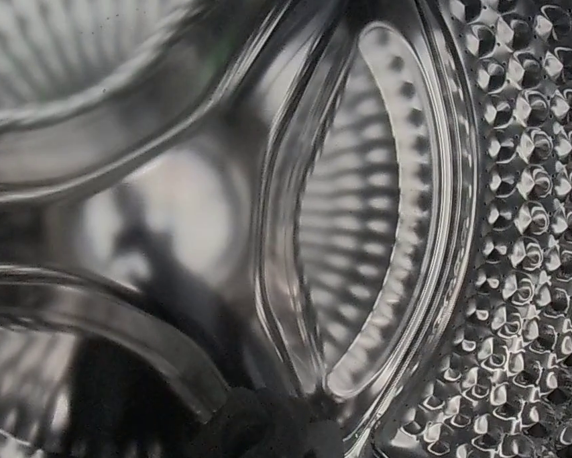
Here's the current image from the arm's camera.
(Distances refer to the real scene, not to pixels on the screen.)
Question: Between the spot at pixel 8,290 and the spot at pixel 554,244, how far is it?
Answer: They're about 34.1 cm apart.

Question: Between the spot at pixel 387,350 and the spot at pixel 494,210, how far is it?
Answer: They're about 14.9 cm apart.

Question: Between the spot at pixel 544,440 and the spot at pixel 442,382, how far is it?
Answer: They're about 9.7 cm apart.

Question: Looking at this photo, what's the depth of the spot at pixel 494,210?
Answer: Roughly 26.4 cm.

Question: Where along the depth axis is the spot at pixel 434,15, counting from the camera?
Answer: About 24.8 cm.

